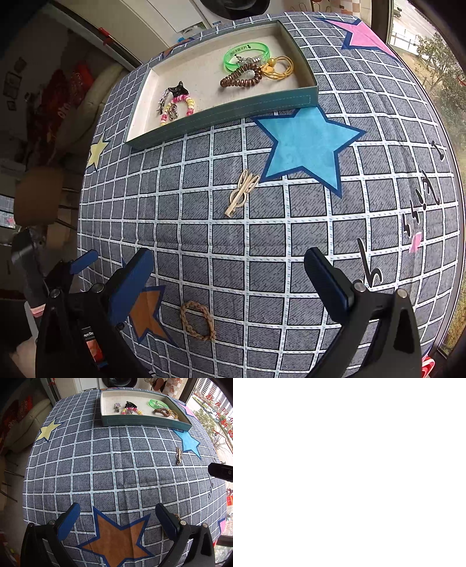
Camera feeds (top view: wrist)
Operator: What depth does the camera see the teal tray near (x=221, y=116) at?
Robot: 20.4 centimeters
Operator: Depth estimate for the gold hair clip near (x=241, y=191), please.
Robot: 19.1 centimeters
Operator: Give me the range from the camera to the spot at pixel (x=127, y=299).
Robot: 6.7 centimeters
